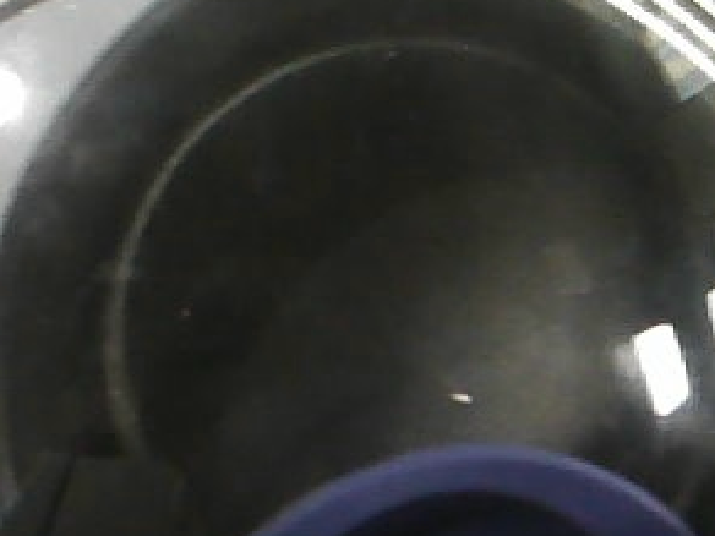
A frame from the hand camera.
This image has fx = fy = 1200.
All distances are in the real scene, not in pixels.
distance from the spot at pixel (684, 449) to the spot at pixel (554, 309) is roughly 0.040 m
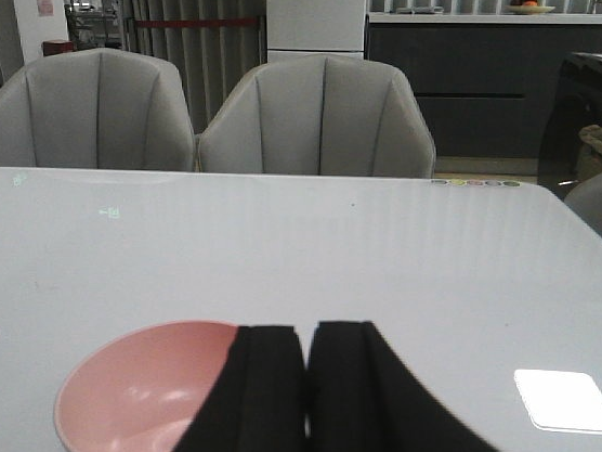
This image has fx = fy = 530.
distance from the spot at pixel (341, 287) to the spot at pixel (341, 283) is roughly 0.010 m
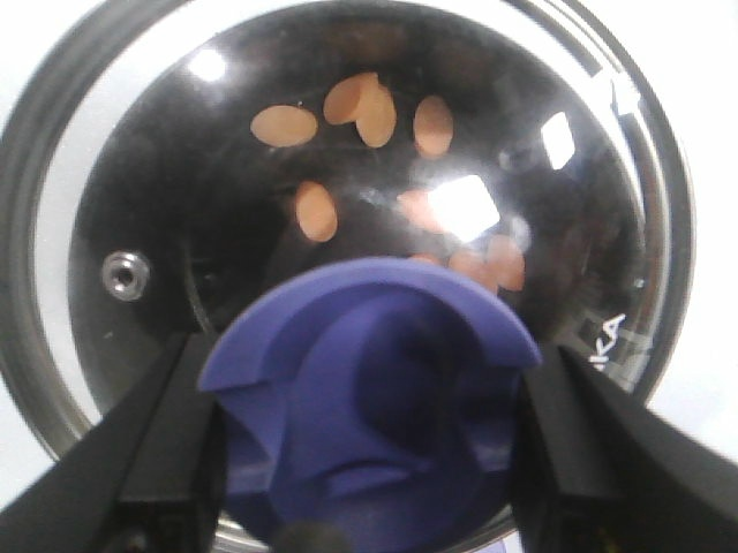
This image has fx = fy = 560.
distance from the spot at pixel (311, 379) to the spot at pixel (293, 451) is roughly 0.014 m
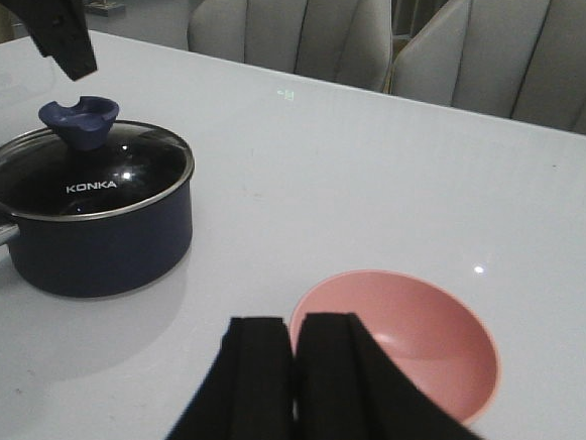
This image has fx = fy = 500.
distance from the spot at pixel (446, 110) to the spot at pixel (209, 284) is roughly 0.550 m
